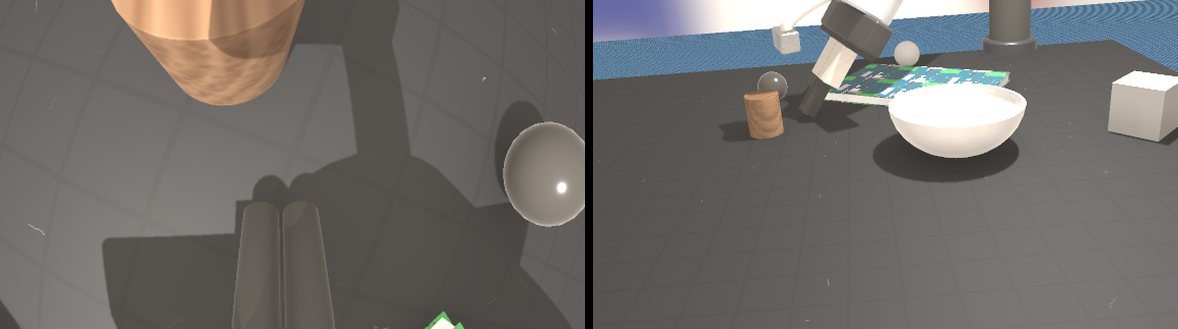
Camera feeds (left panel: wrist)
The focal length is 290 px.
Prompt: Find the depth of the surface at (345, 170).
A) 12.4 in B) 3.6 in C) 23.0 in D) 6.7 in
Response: B

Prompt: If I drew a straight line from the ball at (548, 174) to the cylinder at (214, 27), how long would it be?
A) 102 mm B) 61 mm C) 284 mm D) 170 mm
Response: A

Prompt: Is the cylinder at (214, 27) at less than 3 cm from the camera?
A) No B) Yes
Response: A

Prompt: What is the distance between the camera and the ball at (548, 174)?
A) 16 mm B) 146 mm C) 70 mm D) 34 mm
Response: C

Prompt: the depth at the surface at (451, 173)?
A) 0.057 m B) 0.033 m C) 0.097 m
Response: C

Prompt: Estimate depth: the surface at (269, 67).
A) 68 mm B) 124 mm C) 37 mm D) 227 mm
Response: A

